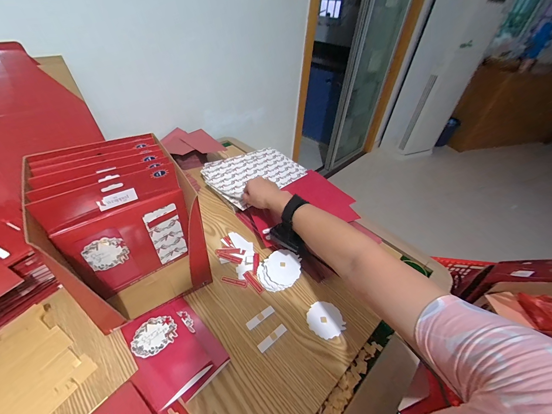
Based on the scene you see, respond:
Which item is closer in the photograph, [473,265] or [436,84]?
[473,265]

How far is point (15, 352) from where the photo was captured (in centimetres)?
38.4

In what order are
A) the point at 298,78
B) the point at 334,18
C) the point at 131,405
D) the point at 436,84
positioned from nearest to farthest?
1. the point at 131,405
2. the point at 298,78
3. the point at 436,84
4. the point at 334,18

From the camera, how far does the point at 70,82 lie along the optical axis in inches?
23.26

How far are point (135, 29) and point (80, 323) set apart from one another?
809 mm

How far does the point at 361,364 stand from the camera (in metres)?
0.407

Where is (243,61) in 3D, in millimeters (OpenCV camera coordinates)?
(-124, -561, 922)

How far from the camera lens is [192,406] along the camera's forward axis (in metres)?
0.347

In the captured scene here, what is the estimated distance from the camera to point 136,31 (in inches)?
28.71

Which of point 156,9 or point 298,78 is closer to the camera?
point 156,9

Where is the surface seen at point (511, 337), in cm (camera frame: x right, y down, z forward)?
(19.9, 11.0, 20.2)

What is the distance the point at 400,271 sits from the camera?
0.298 m

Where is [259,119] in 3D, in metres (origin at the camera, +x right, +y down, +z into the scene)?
(-0.077, -0.407, 1.112)

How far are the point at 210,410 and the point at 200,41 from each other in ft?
3.216

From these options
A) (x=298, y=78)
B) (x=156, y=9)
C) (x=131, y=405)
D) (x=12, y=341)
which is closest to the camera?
(x=131, y=405)

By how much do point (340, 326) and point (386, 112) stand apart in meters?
2.089

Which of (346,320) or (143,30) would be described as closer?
(346,320)

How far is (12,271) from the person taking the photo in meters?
0.395

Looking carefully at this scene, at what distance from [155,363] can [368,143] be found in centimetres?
242.9

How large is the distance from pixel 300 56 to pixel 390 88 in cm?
114.6

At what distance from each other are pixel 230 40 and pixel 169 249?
76.8 centimetres

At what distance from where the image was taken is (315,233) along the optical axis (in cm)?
39.7

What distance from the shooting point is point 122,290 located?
46.3cm
